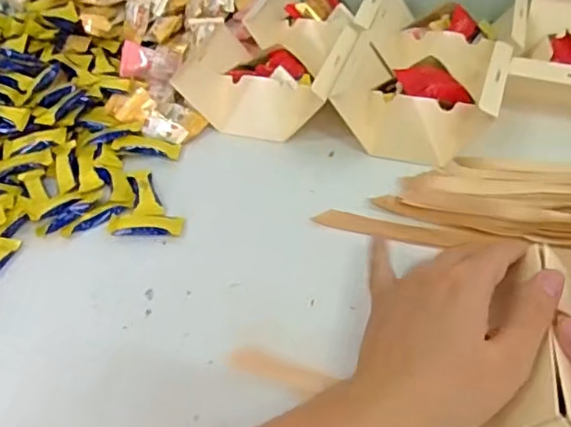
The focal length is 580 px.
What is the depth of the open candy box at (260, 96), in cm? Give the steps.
Opposite edges: (170, 83), (333, 83)
Real size ~ 17.4 cm
Size in the image = 333 - 170 = 163 px
Depth = focal length * real size / size in the image = 580 * 17.4 / 163 = 61.9 cm
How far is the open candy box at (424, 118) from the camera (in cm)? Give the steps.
Opposite edges: (329, 97), (502, 96)
Real size ~ 17.1 cm
Size in the image = sqrt((502 - 329)**2 + (97 - 96)**2) = 173 px
Depth = focal length * real size / size in the image = 580 * 17.1 / 173 = 57.3 cm
